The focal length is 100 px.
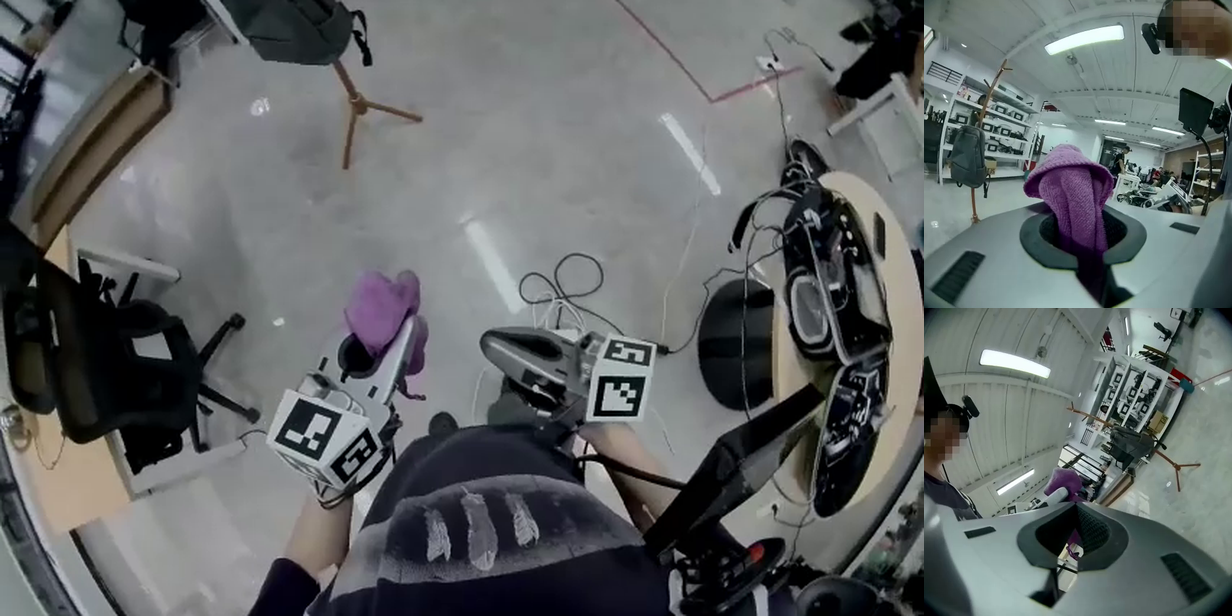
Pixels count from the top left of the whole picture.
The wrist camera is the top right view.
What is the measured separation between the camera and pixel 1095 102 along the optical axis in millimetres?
2845

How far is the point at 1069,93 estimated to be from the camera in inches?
107.61

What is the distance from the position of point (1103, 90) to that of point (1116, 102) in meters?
0.62

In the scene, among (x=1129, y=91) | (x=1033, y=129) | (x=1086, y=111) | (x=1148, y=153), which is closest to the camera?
(x=1129, y=91)

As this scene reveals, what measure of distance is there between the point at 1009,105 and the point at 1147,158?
703.0 centimetres

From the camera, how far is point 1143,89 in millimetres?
1731

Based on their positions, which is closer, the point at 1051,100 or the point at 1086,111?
the point at 1051,100

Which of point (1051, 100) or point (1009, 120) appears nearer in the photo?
point (1009, 120)

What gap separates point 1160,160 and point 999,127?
7.64 metres

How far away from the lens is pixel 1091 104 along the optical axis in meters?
3.18

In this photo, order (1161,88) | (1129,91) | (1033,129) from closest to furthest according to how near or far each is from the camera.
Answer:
(1161,88)
(1129,91)
(1033,129)

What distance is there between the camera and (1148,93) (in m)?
1.78

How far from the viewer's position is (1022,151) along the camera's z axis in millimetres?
2540

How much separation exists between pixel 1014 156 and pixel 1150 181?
5554 mm

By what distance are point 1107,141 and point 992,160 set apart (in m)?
5.65

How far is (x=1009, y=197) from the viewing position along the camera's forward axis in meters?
1.48

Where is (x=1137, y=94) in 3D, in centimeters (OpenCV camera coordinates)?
(144.1, -143.2, 191.2)

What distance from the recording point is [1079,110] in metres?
3.98

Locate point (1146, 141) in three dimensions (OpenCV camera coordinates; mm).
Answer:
(3884, -683, 4781)

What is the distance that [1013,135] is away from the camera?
2080mm

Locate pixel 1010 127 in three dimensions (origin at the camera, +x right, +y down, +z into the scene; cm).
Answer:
(-154.4, -58.4, 192.3)

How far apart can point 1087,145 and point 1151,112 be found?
3.40 metres

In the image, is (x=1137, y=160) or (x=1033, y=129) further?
(x=1137, y=160)
